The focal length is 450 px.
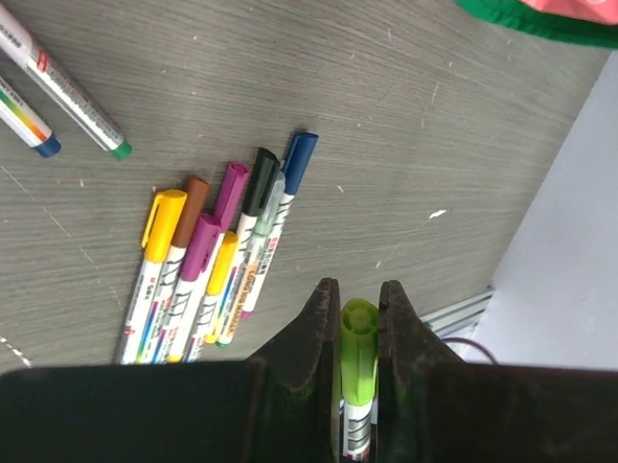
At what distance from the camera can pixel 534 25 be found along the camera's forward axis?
1.101 ft

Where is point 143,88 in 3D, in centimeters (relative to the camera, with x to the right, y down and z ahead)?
(-7.4, -6.5, 21.6)

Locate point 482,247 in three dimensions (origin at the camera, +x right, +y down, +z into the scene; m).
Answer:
(0.244, 0.022, 0.610)

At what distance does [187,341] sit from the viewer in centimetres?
31.4

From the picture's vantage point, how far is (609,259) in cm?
60.2

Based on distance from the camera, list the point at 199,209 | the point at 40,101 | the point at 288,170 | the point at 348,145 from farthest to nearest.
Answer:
the point at 348,145 > the point at 288,170 > the point at 199,209 > the point at 40,101

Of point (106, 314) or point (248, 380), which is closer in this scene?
point (248, 380)

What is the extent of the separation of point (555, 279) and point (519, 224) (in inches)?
4.03

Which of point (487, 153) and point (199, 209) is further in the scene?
point (487, 153)

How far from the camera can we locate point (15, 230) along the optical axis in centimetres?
21.3

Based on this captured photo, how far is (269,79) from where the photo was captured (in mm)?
255

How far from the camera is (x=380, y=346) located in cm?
8.7

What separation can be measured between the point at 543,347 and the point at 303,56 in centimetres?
63.8

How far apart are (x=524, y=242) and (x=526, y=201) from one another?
0.265 feet

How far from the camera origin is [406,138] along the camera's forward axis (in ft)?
1.201

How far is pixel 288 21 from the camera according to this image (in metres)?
0.244

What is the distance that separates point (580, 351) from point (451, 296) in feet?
0.754

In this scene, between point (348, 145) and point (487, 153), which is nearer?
point (348, 145)

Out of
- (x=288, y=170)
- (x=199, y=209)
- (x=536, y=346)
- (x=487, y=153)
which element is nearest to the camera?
(x=199, y=209)

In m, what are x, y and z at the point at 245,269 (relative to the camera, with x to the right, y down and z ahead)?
(-0.041, 0.025, 0.308)

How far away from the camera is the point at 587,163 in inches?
24.06

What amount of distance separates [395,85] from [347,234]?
126 mm

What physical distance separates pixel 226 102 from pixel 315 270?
0.171 m
